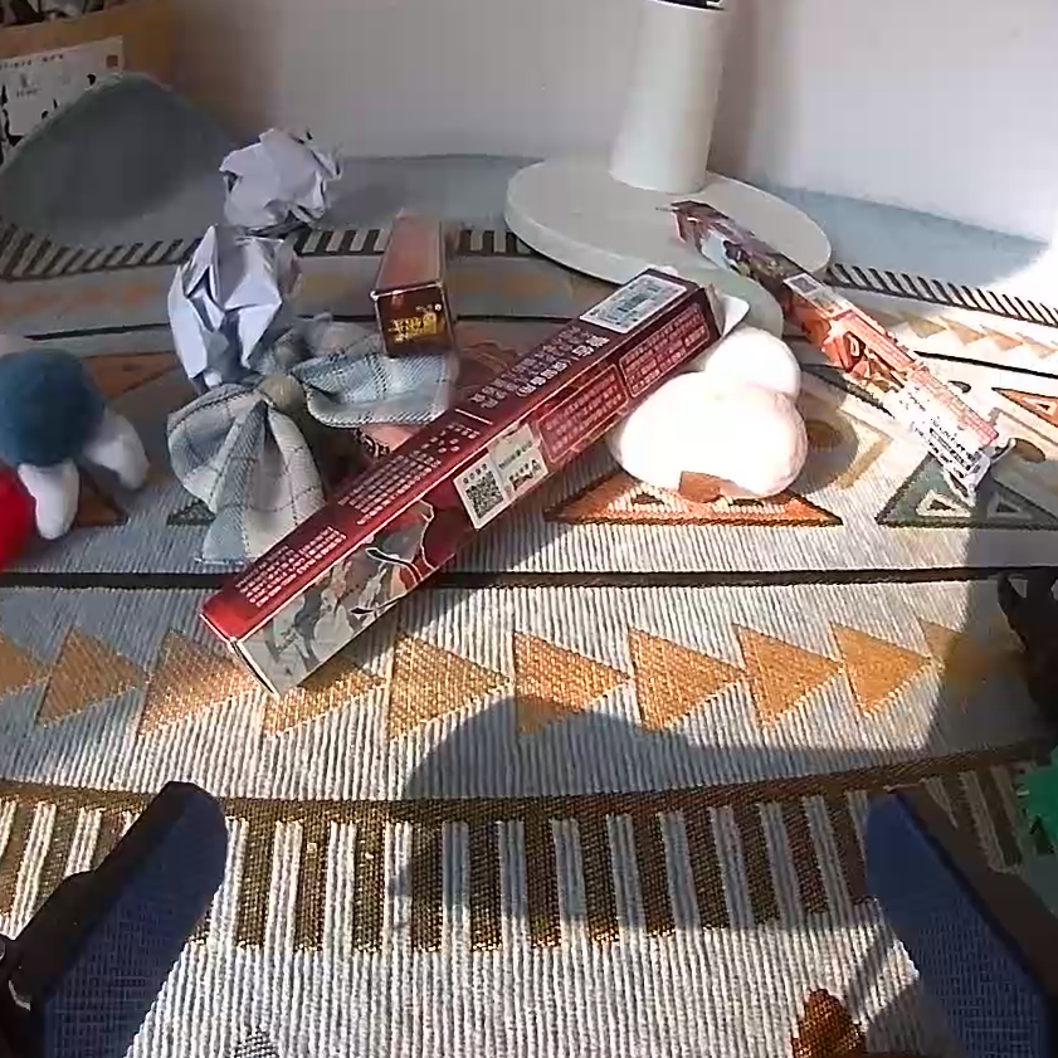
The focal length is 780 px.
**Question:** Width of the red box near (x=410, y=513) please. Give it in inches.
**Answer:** 1.0 inches

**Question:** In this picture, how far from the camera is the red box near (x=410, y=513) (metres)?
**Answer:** The camera is 0.159 metres from the red box near (x=410, y=513).

